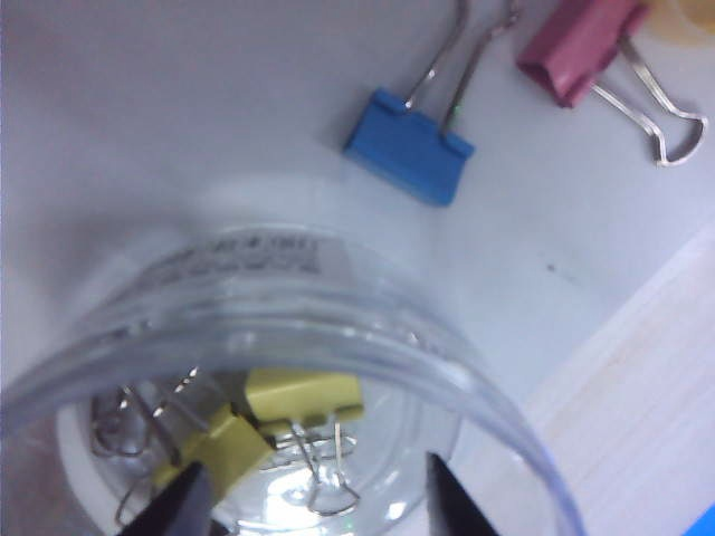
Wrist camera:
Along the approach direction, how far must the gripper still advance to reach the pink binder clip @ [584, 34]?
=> Approximately 5.2 centimetres.
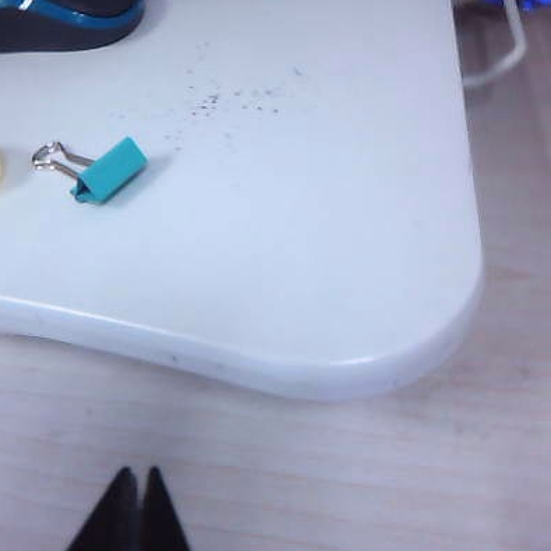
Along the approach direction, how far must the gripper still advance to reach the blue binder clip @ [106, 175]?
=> Approximately 13.7 centimetres.
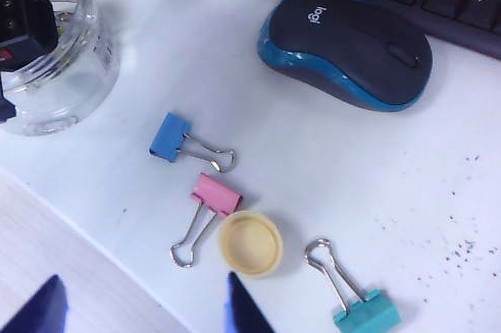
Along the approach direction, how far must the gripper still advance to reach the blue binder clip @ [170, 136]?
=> Approximately 15.8 centimetres.
